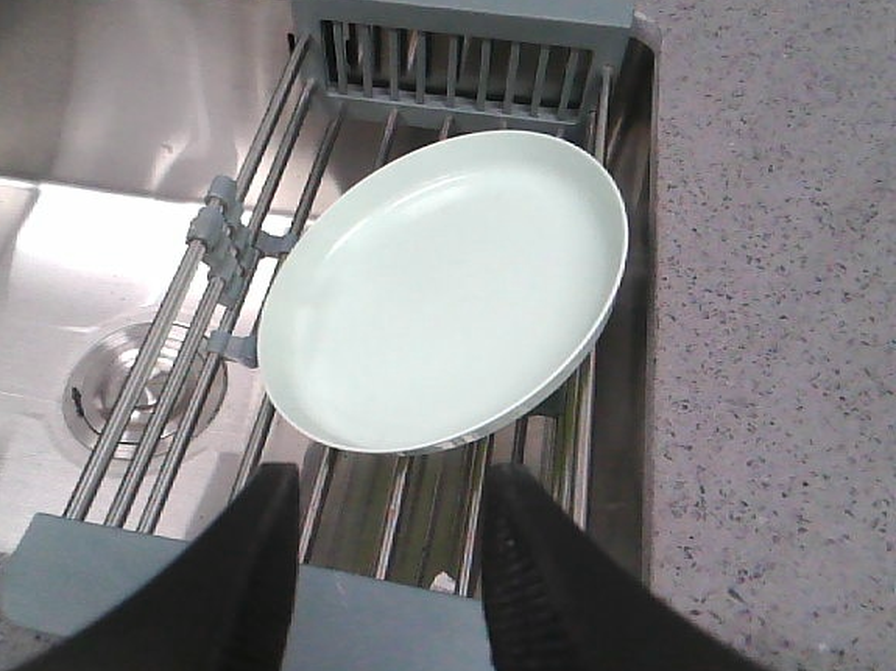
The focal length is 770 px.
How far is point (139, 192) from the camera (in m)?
0.60
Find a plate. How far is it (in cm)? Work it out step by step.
Position in the image: (448, 293)
Endpoints: (271, 399), (617, 192)
Span in the image = √((617 − 271)² + (399 − 192)²) = 403 px
True span ≈ 17.5 cm
Depth = focal length × true span ÷ span in the image = 770 × 17.5 ÷ 403 = 33.4 cm
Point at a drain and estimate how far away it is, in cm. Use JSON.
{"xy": [97, 379], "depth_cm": 51.8}
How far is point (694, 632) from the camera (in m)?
0.07
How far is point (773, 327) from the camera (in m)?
0.29
